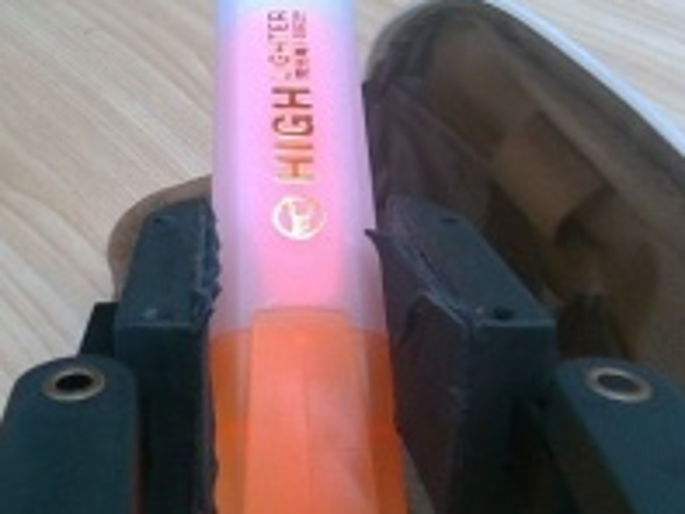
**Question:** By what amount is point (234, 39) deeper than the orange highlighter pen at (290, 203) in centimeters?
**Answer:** roughly 3 cm

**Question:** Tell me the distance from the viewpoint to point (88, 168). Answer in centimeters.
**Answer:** roughly 30 cm

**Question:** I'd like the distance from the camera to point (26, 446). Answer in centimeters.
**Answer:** roughly 6 cm

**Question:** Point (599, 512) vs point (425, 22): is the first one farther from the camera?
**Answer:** no

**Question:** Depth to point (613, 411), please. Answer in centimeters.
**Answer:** roughly 7 cm

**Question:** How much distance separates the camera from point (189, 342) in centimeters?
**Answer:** roughly 7 cm

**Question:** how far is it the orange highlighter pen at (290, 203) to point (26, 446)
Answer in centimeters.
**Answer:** roughly 5 cm

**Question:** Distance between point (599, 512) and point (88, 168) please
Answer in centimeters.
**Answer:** roughly 27 cm

